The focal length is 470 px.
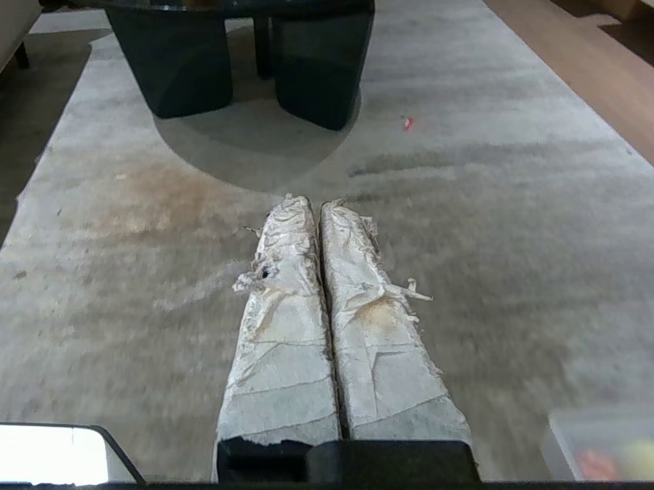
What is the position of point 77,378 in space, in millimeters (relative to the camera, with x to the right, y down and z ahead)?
(-420, 225, 750)

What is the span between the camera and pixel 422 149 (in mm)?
1198

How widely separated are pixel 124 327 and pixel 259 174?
1.571 feet

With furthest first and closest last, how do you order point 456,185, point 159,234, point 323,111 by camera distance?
point 323,111 > point 456,185 > point 159,234

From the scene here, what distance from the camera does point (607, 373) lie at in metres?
0.79

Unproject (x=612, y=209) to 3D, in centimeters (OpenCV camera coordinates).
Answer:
(59.7, -7.6, 105.9)

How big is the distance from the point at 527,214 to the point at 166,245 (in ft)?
2.49

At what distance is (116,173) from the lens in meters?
1.11

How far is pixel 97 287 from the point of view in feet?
2.87

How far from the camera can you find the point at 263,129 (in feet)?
4.09

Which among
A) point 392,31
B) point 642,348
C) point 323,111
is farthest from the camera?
point 392,31

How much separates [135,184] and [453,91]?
0.93 metres

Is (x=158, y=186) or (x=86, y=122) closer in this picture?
(x=158, y=186)

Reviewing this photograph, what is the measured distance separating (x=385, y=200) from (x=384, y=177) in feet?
0.26

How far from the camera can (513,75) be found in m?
1.51

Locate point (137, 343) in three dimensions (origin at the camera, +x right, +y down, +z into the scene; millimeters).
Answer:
(-334, 174, 799)

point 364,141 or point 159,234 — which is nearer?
point 159,234

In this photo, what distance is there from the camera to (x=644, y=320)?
86.5 cm

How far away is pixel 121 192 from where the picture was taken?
1064 millimetres

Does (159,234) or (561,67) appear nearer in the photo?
(159,234)

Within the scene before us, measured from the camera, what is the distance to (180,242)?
959mm

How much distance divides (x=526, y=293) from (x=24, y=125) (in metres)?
1.34

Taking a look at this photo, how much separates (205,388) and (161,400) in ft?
0.23
